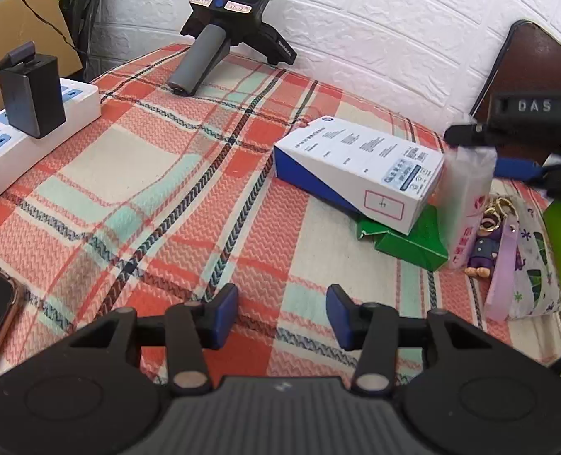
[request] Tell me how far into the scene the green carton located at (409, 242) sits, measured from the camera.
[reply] 20.2cm
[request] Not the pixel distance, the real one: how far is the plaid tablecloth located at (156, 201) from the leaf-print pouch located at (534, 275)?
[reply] 30.9cm
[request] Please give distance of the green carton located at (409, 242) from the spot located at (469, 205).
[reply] 5.1cm
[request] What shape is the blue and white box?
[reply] A rectangular box
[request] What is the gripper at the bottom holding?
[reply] The gripper at the bottom isn't holding anything; its jaws are open and empty.
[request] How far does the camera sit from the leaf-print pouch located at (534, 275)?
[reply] 19.7cm
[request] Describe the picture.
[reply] An open black gripper faces a red, white and black plaid cloth with boxes, a patterned pouch and other small items on it, in front of a white brick wall.
